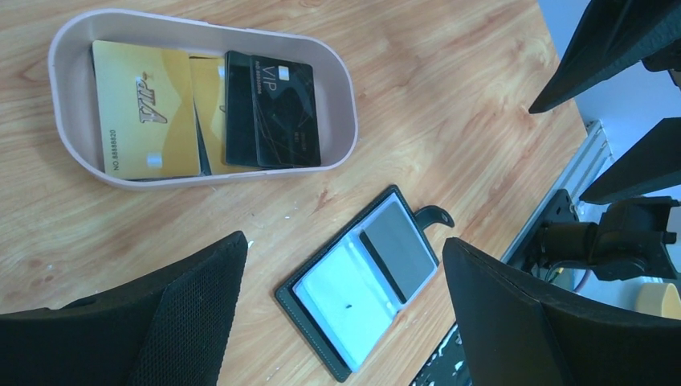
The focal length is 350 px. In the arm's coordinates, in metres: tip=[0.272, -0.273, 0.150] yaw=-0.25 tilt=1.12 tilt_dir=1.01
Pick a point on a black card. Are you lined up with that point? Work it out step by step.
Black card: pixel (282, 80)
Spot straight below the gripper: (248, 242)
Error right in the picture: about 0.013 m
Error up in the picture: about 0.128 m
Picture right, in the arm's axes = (cos(yaw), sin(yaw)) = (cos(-0.25), sin(-0.25)) = (0.969, -0.247)
Picture up, in the arm's axes = (-sin(yaw), cos(yaw)) = (0.247, 0.969)
Move = error right * picture right + error up * picture up = 0.013 * (0.969, -0.247) + 0.128 * (0.247, 0.969) = (0.044, 0.121) m
Target = tip + move = (0.272, -0.273) + (0.044, 0.121) = (0.316, -0.152) m
Distance to move = sqrt(0.044^2 + 0.121^2) = 0.129 m
Lined up (within 0.02 m)? 0.129 >= 0.02, so no
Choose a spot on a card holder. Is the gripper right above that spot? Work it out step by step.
Card holder: pixel (396, 279)
Spot straight below the gripper: (248, 242)
Error right in the picture: about 0.141 m
Error up in the picture: about -0.030 m
Picture right, in the arm's axes = (cos(yaw), sin(yaw)) = (cos(-0.25), sin(-0.25)) = (0.969, -0.247)
Picture up, in the arm's axes = (-sin(yaw), cos(yaw)) = (0.247, 0.969)
Move = error right * picture right + error up * picture up = 0.141 * (0.969, -0.247) + (-0.030) * (0.247, 0.969) = (0.129, -0.064) m
Target = tip + move = (0.272, -0.273) + (0.129, -0.064) = (0.401, -0.337) m
Distance to move = sqrt(0.129^2 + (-0.064)^2) = 0.144 m
Lined up (within 0.02 m)? 0.144 >= 0.02, so no
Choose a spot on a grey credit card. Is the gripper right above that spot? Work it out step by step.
Grey credit card: pixel (391, 240)
Spot straight below the gripper: (248, 242)
Error right in the picture: about 0.133 m
Error up in the picture: about 0.006 m
Picture right, in the arm's axes = (cos(yaw), sin(yaw)) = (cos(-0.25), sin(-0.25)) = (0.969, -0.247)
Picture up, in the arm's axes = (-sin(yaw), cos(yaw)) = (0.247, 0.969)
Move = error right * picture right + error up * picture up = 0.133 * (0.969, -0.247) + 0.006 * (0.247, 0.969) = (0.130, -0.027) m
Target = tip + move = (0.272, -0.273) + (0.130, -0.027) = (0.402, -0.300) m
Distance to move = sqrt(0.130^2 + (-0.027)^2) = 0.133 m
Lined up (within 0.02 m)? 0.133 >= 0.02, so no
